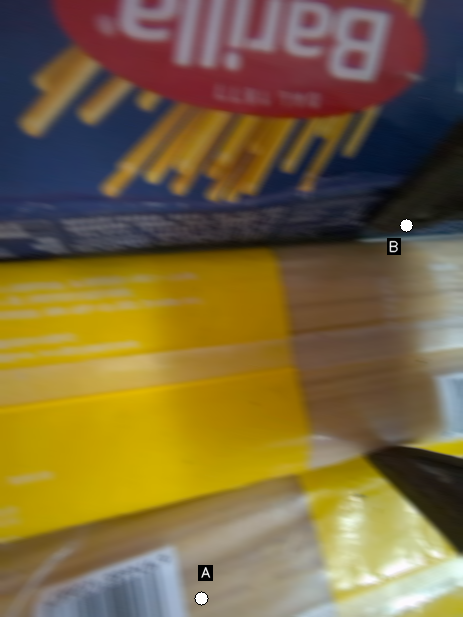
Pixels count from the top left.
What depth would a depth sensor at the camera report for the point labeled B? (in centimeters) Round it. 10 centimeters
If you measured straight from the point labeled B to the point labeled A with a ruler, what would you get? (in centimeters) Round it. 14 centimeters
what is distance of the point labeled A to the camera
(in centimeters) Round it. 7 centimeters
